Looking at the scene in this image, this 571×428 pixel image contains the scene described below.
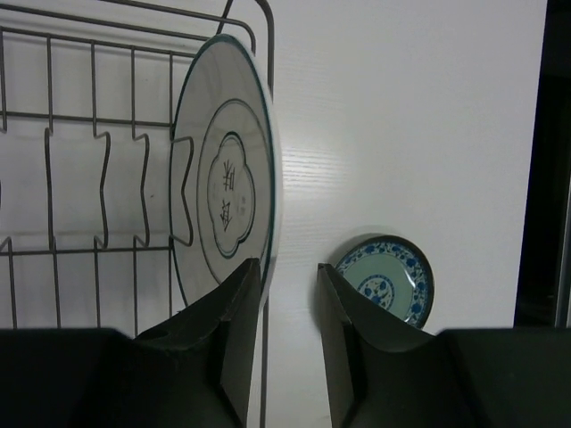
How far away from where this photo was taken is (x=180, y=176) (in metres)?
0.31

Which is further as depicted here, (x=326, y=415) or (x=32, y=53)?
(x=326, y=415)

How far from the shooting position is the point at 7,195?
28.7cm

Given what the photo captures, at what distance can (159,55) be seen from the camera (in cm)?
31.2

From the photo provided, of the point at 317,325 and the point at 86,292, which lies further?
the point at 317,325

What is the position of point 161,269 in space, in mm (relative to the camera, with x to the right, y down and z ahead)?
(-123, 49, 332)

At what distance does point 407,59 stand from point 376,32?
0.05 metres

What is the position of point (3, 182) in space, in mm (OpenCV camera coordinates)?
(-238, -30, 286)

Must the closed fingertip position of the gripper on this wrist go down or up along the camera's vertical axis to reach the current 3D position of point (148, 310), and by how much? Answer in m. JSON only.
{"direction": "down", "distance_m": 0.066}

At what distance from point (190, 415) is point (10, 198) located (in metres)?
0.32

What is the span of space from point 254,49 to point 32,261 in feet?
0.91

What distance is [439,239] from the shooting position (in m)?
0.44

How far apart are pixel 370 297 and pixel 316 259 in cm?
8.6

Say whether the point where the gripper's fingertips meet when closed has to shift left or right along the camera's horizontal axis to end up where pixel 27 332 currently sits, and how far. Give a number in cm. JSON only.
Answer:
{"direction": "left", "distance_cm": 2.3}

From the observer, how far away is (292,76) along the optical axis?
35.4cm

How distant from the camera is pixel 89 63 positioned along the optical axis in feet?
0.97

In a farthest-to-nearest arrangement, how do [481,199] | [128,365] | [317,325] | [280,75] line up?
[481,199] > [317,325] > [280,75] > [128,365]

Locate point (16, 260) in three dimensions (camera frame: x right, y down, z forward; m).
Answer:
(-0.232, 0.036, 0.292)

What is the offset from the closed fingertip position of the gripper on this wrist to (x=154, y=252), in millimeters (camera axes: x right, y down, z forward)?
(-126, 11, 179)

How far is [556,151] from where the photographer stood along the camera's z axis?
619mm

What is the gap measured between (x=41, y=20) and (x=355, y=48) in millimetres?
287

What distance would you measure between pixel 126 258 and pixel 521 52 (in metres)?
0.53

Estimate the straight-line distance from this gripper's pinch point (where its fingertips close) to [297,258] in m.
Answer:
0.23

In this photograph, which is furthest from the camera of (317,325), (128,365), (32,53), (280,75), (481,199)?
(481,199)

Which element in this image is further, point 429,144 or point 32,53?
point 429,144

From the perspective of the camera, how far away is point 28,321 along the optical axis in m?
0.30

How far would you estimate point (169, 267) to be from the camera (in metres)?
0.33
